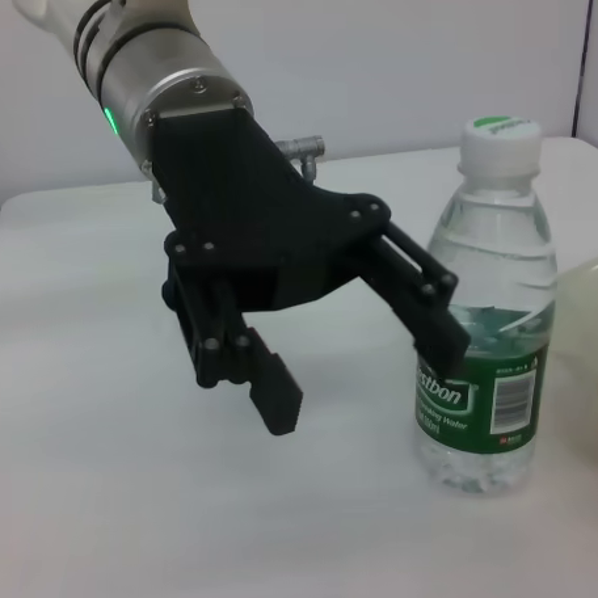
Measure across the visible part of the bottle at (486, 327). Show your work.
Actual size ~ 18.0 cm
Opposite edges: (471, 492), (506, 117)
Size in pixels = sqrt((506 - 471)**2 + (492 - 117)**2) = 377 px
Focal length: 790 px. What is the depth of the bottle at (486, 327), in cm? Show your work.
Distance from the camera = focal length * actual size / size in pixels = 790 * 18.0 / 377 = 37.7 cm
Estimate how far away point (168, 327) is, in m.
0.551
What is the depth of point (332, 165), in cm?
82.5
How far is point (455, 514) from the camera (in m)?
0.382
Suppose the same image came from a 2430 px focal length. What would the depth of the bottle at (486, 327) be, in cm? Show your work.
Distance from the camera = focal length * actual size / size in pixels = 2430 * 18.0 / 377 = 116.0 cm
